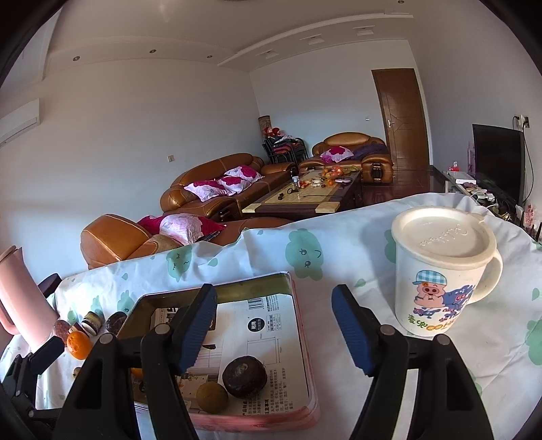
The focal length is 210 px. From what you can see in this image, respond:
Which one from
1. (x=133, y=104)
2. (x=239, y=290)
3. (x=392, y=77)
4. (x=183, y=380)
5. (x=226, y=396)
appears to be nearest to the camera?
(x=226, y=396)

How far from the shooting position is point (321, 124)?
3770mm

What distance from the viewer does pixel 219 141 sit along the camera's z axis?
3.294m

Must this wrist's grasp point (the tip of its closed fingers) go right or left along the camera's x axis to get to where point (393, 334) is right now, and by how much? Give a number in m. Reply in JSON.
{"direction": "right", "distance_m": 0.045}

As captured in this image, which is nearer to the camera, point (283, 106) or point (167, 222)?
point (167, 222)

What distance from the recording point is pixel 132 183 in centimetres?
209.6

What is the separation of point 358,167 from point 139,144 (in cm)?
298.7

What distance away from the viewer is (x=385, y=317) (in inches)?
7.07

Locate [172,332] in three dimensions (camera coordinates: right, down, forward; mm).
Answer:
(-40, 39, 69)

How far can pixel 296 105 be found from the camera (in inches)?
149.32

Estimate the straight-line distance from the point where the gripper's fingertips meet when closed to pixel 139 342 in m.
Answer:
0.087

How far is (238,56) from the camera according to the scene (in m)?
2.806

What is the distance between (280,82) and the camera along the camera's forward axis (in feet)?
11.975

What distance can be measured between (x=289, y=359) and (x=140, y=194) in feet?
8.915

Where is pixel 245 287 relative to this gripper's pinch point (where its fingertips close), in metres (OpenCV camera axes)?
(-0.032, 0.024, 0.099)

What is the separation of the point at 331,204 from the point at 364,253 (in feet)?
4.058

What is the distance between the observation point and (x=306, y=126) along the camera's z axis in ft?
12.872

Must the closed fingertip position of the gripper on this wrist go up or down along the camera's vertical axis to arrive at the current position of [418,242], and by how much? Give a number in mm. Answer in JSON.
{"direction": "up", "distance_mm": 29}

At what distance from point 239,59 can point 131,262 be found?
4394 mm

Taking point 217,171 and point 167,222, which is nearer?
point 167,222

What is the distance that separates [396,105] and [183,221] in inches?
163.99

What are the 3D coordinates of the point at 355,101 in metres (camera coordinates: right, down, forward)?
(1.612, -2.587, 3.257)

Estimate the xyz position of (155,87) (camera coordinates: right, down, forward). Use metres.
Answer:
(-1.707, -2.130, 2.104)

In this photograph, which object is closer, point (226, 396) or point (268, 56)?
point (226, 396)

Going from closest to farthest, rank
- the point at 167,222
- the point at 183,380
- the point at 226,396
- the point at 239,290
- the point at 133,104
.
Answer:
the point at 226,396, the point at 183,380, the point at 239,290, the point at 167,222, the point at 133,104

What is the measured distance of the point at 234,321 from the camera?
0.225 meters

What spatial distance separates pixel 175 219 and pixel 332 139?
327.9 centimetres
